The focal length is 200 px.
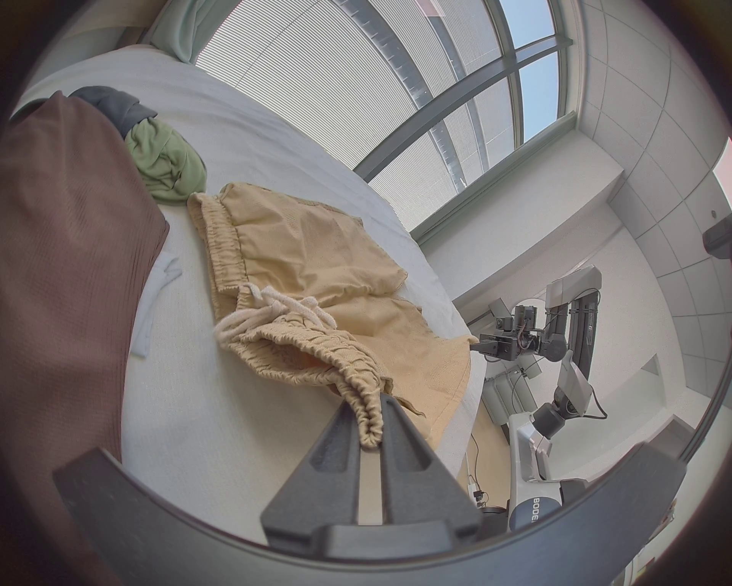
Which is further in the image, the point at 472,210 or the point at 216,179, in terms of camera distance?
the point at 472,210

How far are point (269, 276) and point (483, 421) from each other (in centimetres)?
258.8

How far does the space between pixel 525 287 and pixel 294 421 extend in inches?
112.96

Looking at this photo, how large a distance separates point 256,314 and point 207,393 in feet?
0.23

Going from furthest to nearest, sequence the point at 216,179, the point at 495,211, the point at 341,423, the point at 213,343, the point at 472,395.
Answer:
1. the point at 495,211
2. the point at 472,395
3. the point at 216,179
4. the point at 213,343
5. the point at 341,423

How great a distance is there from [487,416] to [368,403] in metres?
2.80

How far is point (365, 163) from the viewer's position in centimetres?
130.0

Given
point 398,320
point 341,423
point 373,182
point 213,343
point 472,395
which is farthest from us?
point 373,182

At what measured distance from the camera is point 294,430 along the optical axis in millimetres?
137

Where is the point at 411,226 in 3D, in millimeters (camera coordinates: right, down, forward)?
(503, -731, 2061)

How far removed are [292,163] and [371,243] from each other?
12.08 inches

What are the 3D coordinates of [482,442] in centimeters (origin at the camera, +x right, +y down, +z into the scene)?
(117.2, 150.1, 151.2)

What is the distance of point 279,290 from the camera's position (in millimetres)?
196

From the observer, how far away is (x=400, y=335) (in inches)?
14.03

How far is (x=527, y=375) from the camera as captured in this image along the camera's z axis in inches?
68.92

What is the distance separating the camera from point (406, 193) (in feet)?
5.40

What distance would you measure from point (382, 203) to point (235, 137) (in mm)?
1101

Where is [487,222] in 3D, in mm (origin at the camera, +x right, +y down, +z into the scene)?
(1261, -736, 1775)

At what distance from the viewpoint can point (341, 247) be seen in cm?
36.2

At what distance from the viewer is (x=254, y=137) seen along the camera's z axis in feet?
1.18

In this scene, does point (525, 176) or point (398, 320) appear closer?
point (398, 320)

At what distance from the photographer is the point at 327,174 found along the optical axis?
641 millimetres

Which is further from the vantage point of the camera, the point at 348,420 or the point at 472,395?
the point at 472,395
